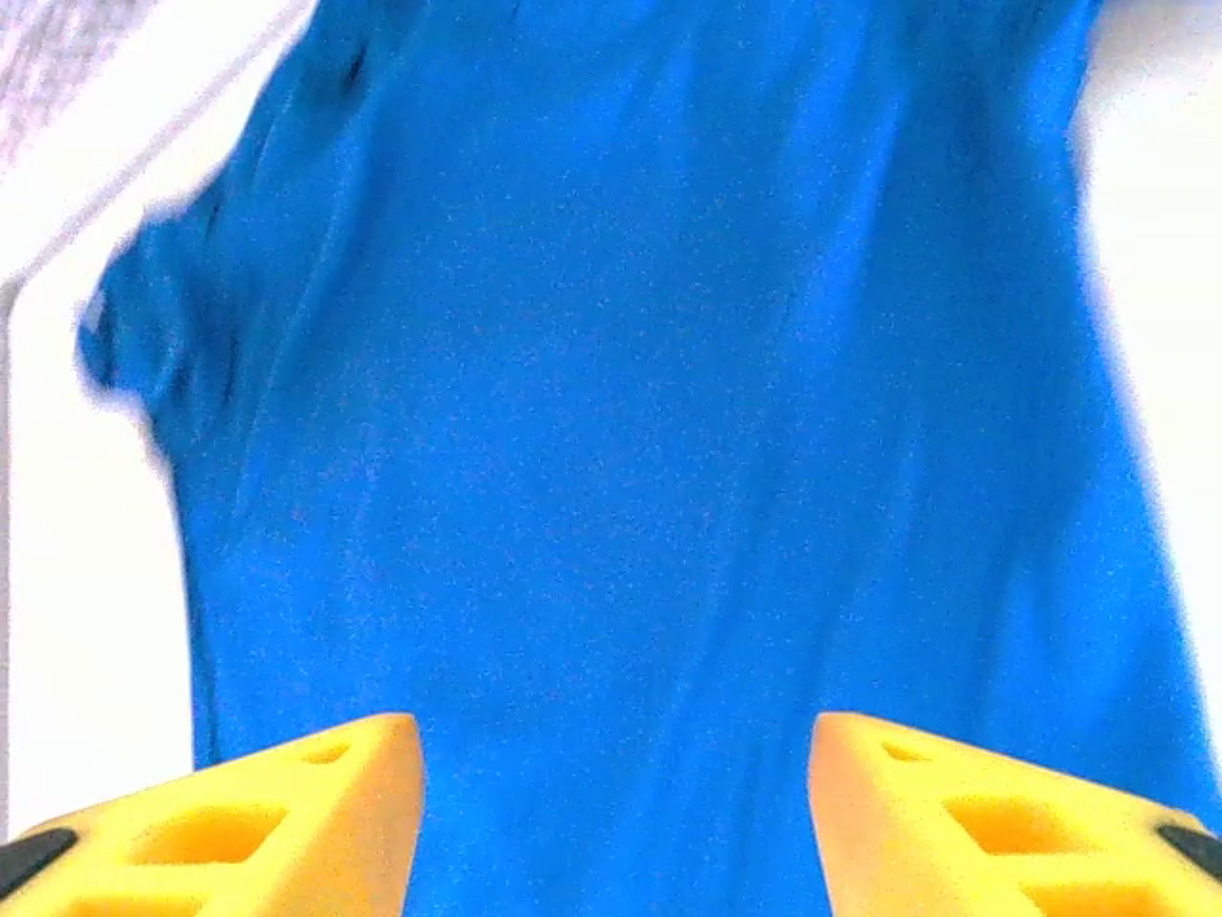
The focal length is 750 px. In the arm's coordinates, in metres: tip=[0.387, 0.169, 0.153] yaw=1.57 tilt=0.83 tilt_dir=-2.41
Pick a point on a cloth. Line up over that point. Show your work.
Cloth: at (650, 383)
Spot straight below the gripper: (909, 647)
Gap right in the picture ≈ -0.082 m
Gap up in the picture ≈ 0.084 m
Picture right, in the arm's axes = (cos(yaw), sin(yaw)) = (cos(1.57), sin(1.57)) = (0.001, 1.000)
Picture up, in the arm's axes = (-sin(yaw), cos(yaw)) = (-1.000, 0.001)
Move = gap right * picture right + gap up * picture up = -0.082 * (0.001, 1.000) + 0.084 * (-1.000, 0.001) = (-0.084, -0.082) m
New position = tip + move = (0.387, 0.169) + (-0.084, -0.082) = (0.303, 0.087) m
Distance to move = sqrt((-0.084)^2 + (-0.082)^2) = 0.117 m
Already lined up (within 0.02 m)? 0.117 >= 0.02, so no
